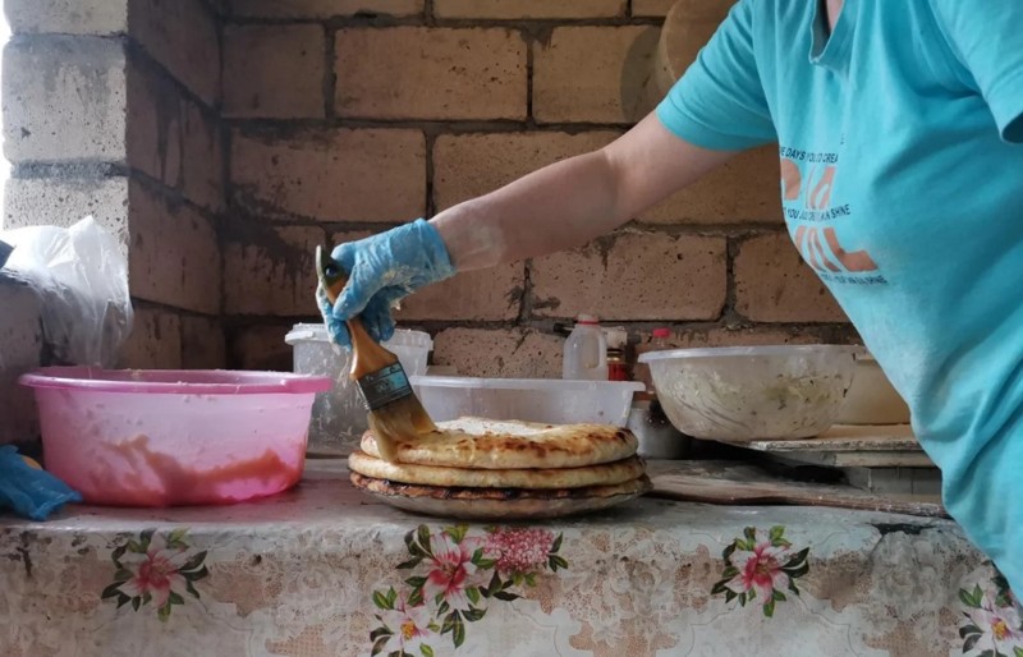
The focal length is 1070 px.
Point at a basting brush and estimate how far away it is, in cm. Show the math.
Location: (377, 375)
Edges: (316, 247), (406, 439)
Size in pixels = sqrt((406 - 316)^2 + (439 - 247)^2) = 212 px
Real size: about 20.6 cm
Depth = focal length * real size / size in pixels = 1070 * 20.6 / 212 = 104.0 cm
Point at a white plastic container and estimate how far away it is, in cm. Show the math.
Location: (527, 399)
Edges: (417, 394), (629, 401)
Size in pixels = sqrt((629 - 417)^2 + (401 - 394)^2) = 212 px
Real size: about 25.9 cm
Depth = focal length * real size / size in pixels = 1070 * 25.9 / 212 = 130.7 cm
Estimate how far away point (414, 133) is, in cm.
187.7
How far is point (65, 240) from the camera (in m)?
1.27
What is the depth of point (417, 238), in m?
1.12
